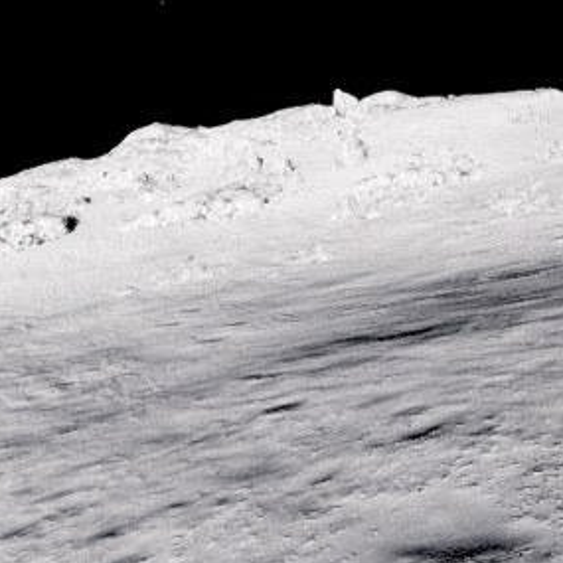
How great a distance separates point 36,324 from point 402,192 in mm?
26434

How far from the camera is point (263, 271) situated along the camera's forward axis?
40371 mm

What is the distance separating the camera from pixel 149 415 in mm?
14016

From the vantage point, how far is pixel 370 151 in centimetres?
5834

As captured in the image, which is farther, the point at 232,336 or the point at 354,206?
the point at 354,206

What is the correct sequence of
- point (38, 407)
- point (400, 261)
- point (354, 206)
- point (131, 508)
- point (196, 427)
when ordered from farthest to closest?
point (354, 206)
point (400, 261)
point (38, 407)
point (196, 427)
point (131, 508)

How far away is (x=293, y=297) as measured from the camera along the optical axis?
3121 centimetres

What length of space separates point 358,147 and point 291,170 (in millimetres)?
6179

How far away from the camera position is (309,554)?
5.42 metres

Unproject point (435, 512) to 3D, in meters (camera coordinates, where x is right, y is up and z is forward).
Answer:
(1.39, -2.11, 5.39)

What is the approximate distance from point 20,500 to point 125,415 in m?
3.99

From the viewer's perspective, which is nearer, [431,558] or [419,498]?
[431,558]

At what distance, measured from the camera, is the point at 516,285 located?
780 inches

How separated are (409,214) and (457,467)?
39.7m

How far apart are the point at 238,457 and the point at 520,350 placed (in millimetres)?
5151

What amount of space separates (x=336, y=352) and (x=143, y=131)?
61.2m

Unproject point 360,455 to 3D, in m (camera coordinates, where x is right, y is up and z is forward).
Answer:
(0.98, -2.16, 7.57)

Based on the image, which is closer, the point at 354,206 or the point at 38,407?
the point at 38,407

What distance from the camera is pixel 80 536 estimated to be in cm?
820

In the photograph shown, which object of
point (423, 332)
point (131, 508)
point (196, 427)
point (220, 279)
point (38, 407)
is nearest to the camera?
point (131, 508)

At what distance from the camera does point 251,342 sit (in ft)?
68.0

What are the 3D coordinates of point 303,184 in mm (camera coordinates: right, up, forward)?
(2255, 7765, 55424)

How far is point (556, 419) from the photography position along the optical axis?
21.6 feet
